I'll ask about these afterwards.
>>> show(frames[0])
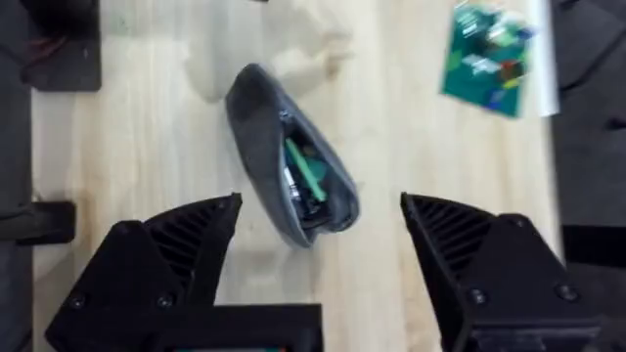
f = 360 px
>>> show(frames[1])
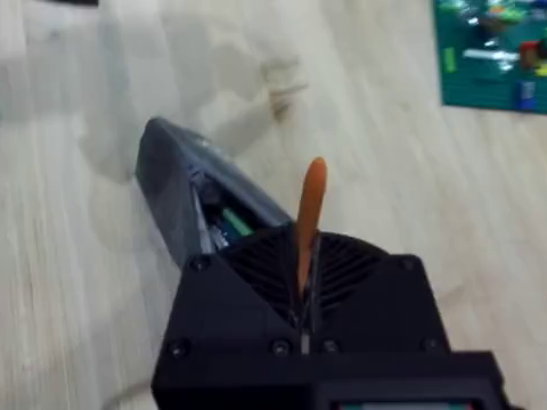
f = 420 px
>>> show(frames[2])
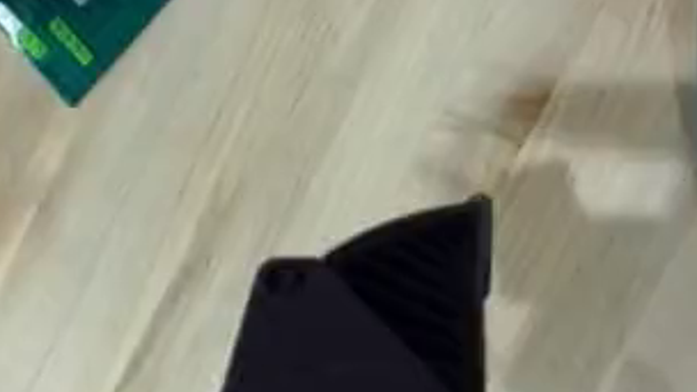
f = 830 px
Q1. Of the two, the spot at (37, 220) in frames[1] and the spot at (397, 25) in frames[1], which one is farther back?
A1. The spot at (397, 25) in frames[1]

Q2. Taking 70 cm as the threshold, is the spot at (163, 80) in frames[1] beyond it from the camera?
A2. No

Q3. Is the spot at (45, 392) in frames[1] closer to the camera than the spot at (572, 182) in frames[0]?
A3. Yes

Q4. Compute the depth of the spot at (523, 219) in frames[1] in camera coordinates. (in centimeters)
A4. 42.8 cm

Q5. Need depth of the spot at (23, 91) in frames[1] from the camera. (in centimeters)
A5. 42.8 cm

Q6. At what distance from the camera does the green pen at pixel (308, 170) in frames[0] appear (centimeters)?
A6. 45.9 cm

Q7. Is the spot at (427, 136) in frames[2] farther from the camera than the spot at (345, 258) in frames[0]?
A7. No

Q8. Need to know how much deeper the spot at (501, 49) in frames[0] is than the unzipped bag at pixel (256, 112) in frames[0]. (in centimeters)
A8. 18.9 cm

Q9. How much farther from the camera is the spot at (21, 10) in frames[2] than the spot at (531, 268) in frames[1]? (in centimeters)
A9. 6.4 cm

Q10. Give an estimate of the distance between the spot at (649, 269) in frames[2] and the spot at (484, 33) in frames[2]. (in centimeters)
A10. 14.5 cm

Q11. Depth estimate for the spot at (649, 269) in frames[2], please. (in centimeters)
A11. 39.3 cm

